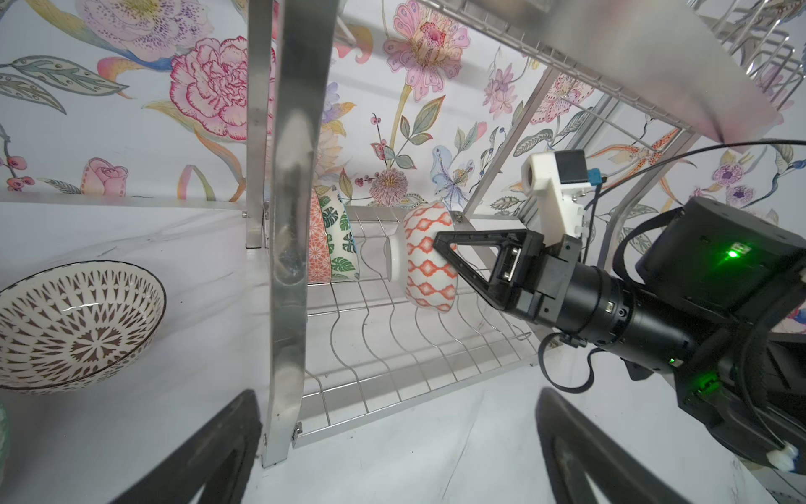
Compared to the rack at (359, 364), does the lattice bowl at (82, 313) lie to the left or the right in this wrist-camera image?
A) right
B) left
-> B) left
Does a forward move of 30 cm take the gripper's fingertips past the rack at (359, 364)?
A) No
B) Yes
-> B) Yes
